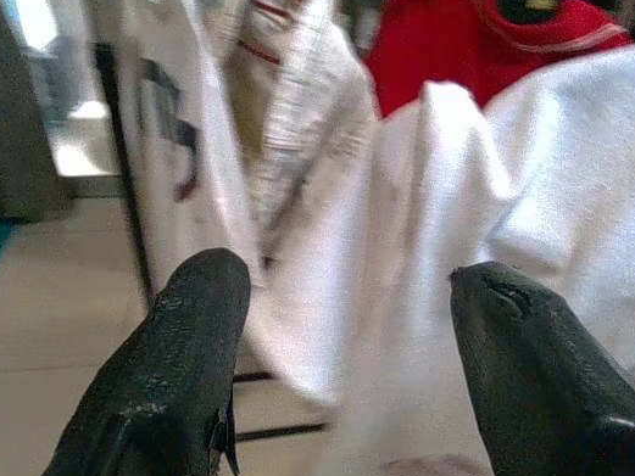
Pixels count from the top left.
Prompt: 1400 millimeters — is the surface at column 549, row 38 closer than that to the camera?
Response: yes

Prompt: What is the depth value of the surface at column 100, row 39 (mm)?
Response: 545 millimeters

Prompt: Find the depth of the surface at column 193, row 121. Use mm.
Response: 473 millimeters

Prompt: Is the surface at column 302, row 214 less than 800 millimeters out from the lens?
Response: yes

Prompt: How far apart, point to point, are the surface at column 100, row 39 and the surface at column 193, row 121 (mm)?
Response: 181 millimeters

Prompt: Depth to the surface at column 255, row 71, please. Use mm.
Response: 622 millimeters

